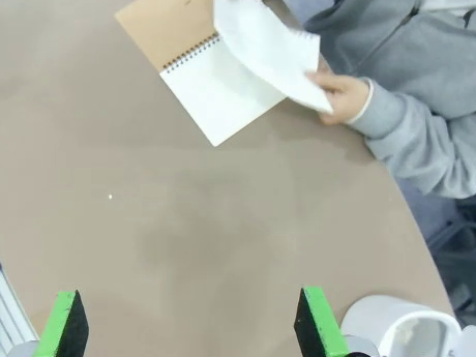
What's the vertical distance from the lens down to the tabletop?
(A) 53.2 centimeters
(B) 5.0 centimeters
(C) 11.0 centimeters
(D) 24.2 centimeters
(A) 53.2 centimeters
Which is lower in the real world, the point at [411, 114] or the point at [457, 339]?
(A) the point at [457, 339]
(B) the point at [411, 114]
(B) the point at [411, 114]
